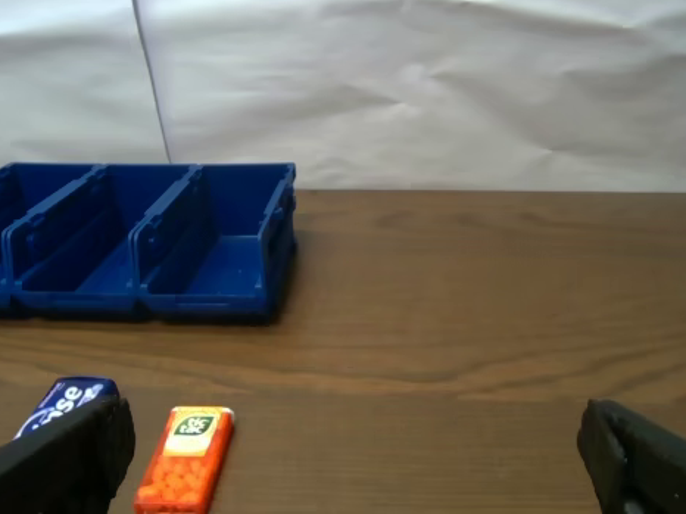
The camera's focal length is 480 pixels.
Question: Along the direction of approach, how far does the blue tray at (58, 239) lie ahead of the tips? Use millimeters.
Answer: 283

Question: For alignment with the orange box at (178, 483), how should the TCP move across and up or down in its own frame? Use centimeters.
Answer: left 9.6; down 14.9

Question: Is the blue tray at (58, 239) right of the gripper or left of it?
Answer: left

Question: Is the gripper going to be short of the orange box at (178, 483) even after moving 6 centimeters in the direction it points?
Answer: yes

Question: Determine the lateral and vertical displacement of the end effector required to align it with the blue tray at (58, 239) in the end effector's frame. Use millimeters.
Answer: left 260; down 107

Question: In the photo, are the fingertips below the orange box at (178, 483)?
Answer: no

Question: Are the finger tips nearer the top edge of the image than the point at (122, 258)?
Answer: no

